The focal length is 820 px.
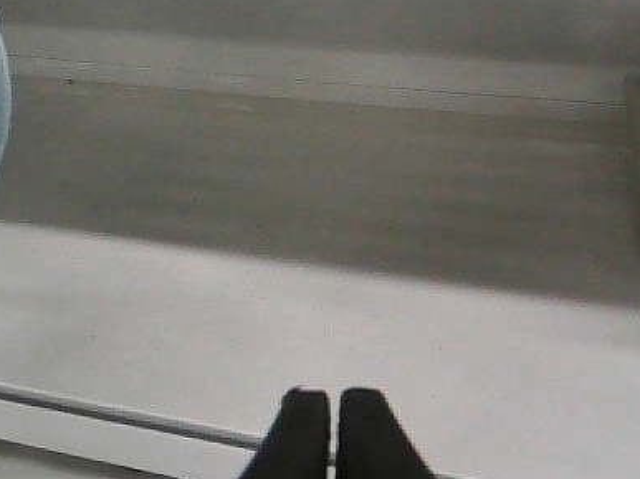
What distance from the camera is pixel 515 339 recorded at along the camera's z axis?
483 mm

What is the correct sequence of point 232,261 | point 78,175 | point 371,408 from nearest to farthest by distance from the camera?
point 371,408, point 232,261, point 78,175

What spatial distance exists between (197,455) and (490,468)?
6.42 inches

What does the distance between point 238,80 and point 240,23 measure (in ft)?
0.178

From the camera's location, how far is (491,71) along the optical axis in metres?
0.643

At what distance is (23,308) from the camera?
57.4cm

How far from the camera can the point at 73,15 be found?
29.60 inches

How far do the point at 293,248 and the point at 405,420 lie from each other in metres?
0.167

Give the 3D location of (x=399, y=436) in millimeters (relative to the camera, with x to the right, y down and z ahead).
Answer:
(10, 24, 98)

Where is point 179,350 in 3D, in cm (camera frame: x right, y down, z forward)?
(-8.7, 7.0, 51.1)

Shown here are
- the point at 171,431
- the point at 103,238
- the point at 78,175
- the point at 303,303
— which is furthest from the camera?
the point at 78,175

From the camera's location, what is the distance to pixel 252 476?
91 mm

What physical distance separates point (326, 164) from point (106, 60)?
10.30 inches

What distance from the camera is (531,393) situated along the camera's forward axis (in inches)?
17.80

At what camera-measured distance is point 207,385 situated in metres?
0.486

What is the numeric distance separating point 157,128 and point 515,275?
0.358 meters

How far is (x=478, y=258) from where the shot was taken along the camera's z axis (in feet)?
1.777

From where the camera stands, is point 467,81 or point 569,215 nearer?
point 569,215

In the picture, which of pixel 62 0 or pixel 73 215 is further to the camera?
pixel 62 0

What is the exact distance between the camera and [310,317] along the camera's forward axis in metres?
0.517

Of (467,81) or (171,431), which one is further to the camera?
(467,81)

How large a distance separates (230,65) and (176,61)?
0.179 feet

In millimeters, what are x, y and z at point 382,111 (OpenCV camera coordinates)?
(53, -108, 690)
